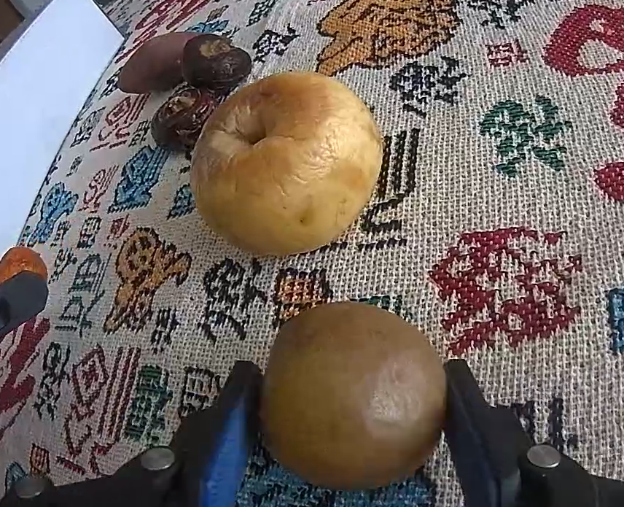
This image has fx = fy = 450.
**Where in the image can you see a large wrinkled yellow apple? Write "null" for anything that's not in the picture.**
(288, 163)

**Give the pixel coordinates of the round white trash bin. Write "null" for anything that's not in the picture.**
null

